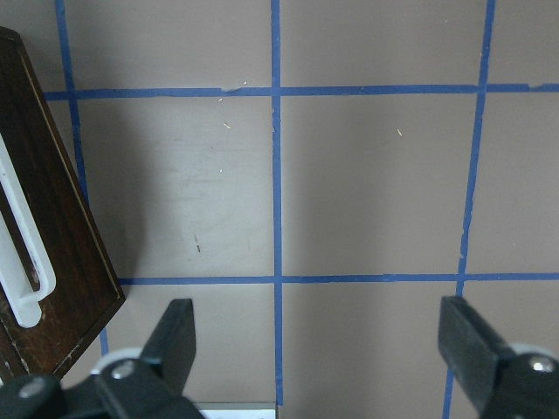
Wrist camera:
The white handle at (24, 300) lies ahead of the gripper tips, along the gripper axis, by 0.17 meters.
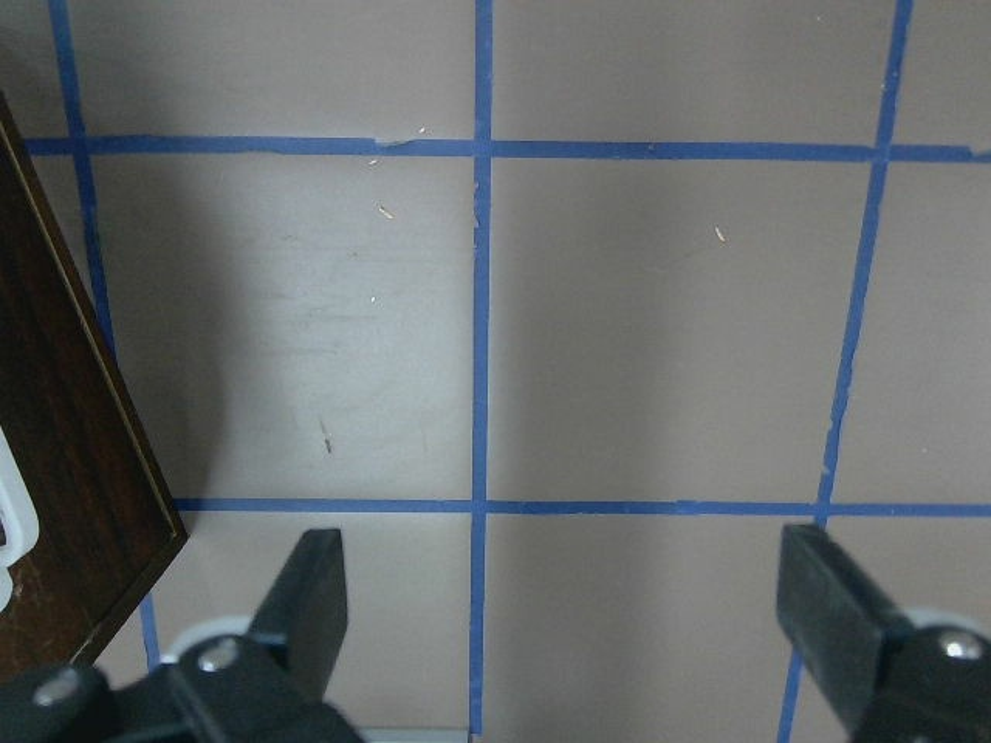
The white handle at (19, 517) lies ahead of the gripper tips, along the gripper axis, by 0.13 meters.
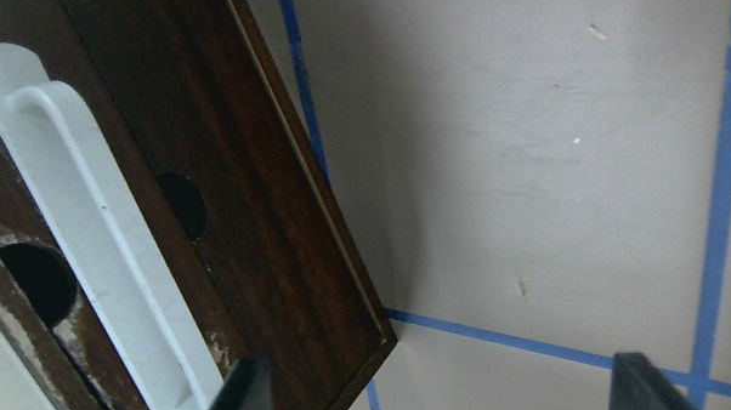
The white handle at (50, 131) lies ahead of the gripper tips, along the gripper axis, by 0.08 meters.
